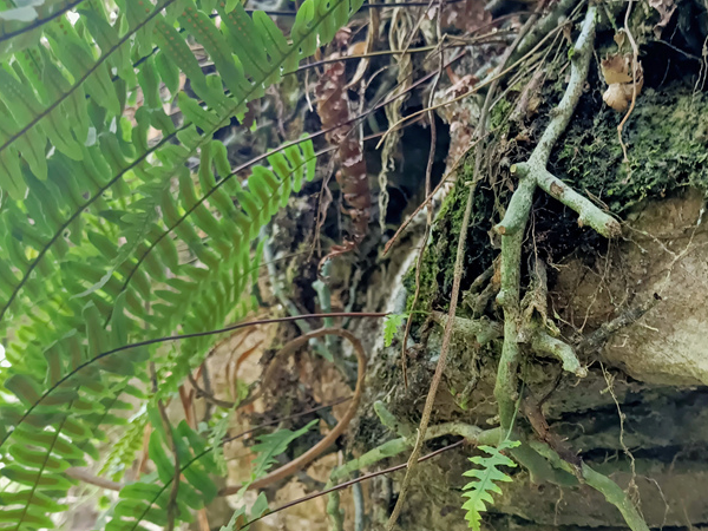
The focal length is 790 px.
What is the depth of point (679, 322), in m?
0.498
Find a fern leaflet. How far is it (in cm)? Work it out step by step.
Position in the image: (485, 482)
Opposite edges: (469, 525), (506, 438)
Size in the image = √((506 - 469)² + (525 - 438)²) = 95 px
Physical size ≈ 5.5 cm
Distance from the camera = focal length × physical size / size in the image = 790 × 5.5 / 95 = 45.7 cm
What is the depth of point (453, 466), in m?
0.590
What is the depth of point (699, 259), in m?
0.498
